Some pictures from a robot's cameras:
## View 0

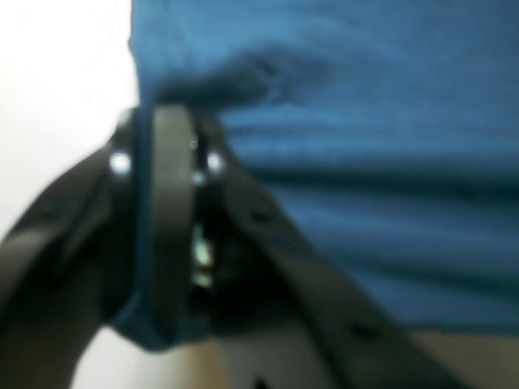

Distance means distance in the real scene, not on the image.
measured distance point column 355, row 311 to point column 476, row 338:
16.9 centimetres
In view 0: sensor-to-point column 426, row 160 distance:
20.0 centimetres
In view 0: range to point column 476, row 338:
22.1 centimetres
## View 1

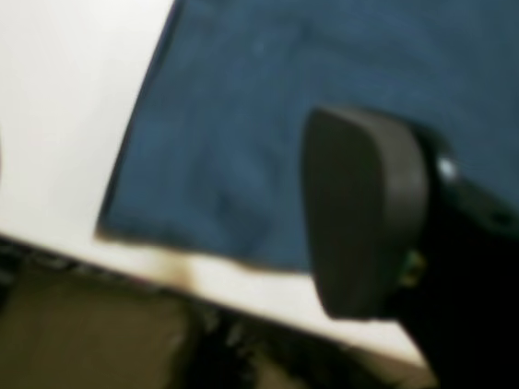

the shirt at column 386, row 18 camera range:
20.4 centimetres
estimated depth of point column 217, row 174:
18.6 centimetres
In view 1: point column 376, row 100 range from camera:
20.5 centimetres
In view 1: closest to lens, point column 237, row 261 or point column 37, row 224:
point column 37, row 224
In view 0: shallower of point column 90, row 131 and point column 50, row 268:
point column 50, row 268
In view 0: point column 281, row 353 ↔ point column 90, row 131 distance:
18.7 centimetres
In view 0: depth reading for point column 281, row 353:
7.7 centimetres
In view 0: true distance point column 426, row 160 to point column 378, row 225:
2.9 centimetres
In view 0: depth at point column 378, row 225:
20.0 centimetres
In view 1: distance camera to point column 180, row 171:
18.1 centimetres
